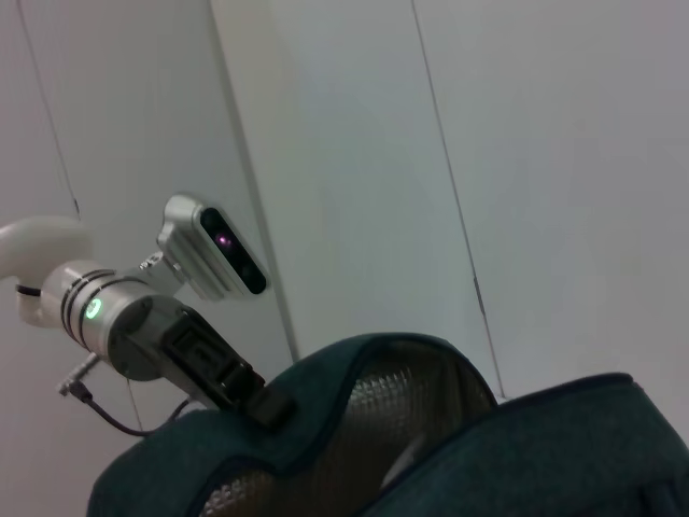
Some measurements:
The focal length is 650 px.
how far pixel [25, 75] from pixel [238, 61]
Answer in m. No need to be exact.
0.5m

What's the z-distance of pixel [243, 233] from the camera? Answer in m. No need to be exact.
1.5m

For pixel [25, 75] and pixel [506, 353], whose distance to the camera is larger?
pixel [25, 75]

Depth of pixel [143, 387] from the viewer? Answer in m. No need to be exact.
1.5m

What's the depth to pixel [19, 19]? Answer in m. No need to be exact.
1.4m

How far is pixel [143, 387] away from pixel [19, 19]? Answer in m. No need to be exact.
0.8m

